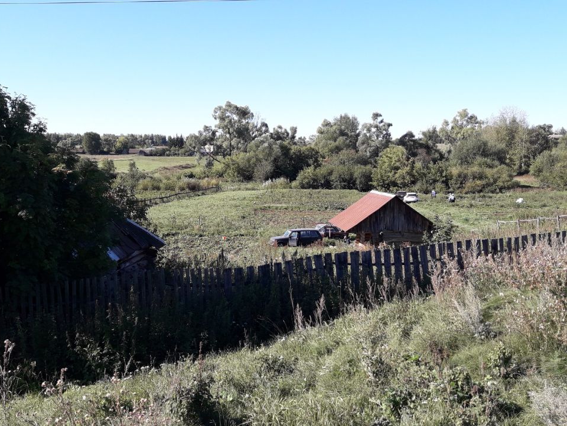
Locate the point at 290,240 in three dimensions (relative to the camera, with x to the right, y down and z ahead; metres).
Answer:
(0.38, 1.46, 27.17)

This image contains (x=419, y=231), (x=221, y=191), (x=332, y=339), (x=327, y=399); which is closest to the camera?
(x=327, y=399)

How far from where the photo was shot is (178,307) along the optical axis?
7.96 meters

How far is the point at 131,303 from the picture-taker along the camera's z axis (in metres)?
7.76

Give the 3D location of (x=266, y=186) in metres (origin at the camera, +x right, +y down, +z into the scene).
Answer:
(-2.39, -3.56, 69.15)

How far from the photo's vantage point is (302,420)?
4153 mm

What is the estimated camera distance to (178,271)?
8.57m

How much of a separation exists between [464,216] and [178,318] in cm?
3566

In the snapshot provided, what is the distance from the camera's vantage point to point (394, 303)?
24.6ft

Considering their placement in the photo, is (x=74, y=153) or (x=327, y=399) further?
(x=74, y=153)

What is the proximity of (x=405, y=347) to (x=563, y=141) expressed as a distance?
274 ft

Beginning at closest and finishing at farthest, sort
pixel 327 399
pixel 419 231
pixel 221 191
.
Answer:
pixel 327 399, pixel 419 231, pixel 221 191

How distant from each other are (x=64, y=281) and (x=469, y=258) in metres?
6.30

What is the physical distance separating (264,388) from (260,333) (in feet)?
9.98

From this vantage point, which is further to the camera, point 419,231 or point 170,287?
point 419,231

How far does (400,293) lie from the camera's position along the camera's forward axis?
8718mm

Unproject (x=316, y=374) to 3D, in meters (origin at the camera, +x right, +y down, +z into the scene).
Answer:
(0.33, 1.63, 5.18)

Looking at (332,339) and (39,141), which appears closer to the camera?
(332,339)

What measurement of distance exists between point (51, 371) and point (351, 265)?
5134mm

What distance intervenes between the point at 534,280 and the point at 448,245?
3.42 m

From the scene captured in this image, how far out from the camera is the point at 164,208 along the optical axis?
49609 millimetres

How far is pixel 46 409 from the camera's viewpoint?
15.3 ft

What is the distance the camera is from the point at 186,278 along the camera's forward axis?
8.56m
